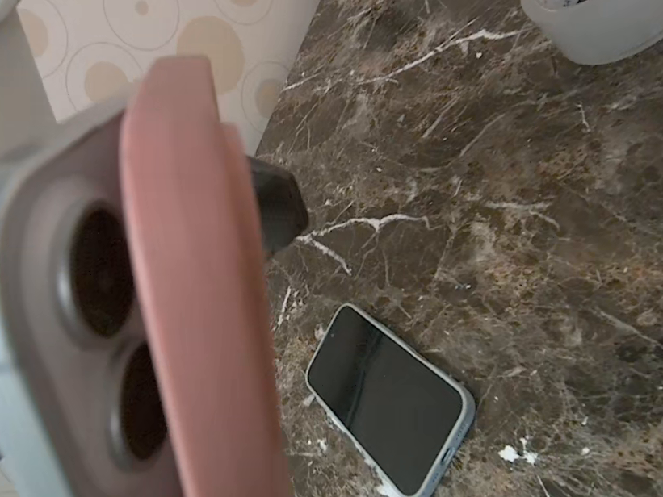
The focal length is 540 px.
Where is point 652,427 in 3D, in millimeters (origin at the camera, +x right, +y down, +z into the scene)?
(144, 76, 271)

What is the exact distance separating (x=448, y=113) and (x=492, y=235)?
0.130 meters

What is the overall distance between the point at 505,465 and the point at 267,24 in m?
0.687

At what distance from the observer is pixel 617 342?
0.298 m

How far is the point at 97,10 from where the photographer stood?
2.206 ft

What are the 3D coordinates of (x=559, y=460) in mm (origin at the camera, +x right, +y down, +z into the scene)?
(113, 101, 295)

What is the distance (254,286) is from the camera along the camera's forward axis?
0.203ft

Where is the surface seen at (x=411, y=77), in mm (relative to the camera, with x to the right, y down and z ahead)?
(72, -154, 531)

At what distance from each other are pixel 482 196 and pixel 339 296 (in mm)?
147

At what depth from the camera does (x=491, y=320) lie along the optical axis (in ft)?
1.171

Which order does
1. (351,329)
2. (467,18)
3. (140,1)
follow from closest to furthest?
1. (351,329)
2. (467,18)
3. (140,1)

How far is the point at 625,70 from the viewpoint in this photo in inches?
14.09

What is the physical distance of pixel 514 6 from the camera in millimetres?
459

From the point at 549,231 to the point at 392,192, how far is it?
158 millimetres

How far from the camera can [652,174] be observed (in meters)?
0.319

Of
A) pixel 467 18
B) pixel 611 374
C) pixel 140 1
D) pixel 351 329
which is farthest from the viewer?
pixel 140 1

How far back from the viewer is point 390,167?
19.70 inches

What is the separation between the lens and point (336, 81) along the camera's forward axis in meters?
0.650

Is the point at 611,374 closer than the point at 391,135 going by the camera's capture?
Yes

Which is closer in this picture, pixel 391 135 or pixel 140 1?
pixel 391 135

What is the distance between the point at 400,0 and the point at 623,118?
335 millimetres

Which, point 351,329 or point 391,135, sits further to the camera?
point 391,135

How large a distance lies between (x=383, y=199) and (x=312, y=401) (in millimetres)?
175
